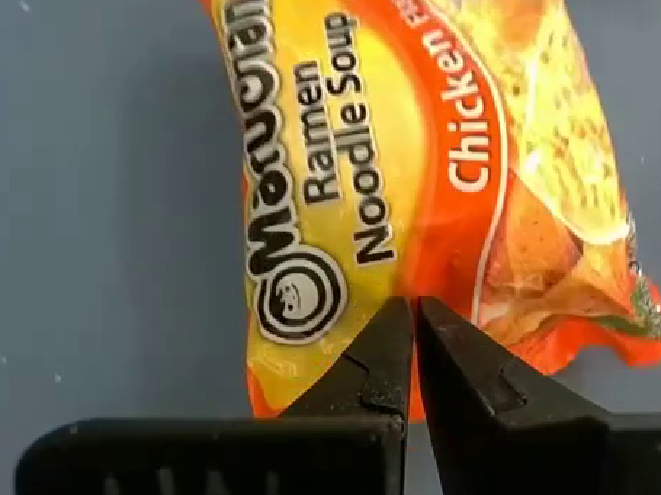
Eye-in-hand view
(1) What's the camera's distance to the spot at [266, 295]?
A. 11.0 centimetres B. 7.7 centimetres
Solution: A
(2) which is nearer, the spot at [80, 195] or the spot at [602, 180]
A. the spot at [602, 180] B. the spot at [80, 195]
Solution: A
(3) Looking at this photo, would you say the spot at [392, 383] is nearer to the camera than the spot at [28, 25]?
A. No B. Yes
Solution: B
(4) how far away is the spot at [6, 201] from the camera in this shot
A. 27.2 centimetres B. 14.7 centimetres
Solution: B
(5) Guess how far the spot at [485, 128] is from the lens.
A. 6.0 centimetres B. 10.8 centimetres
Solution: B
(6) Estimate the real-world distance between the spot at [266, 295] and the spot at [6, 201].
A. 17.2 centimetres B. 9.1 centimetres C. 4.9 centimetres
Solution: B
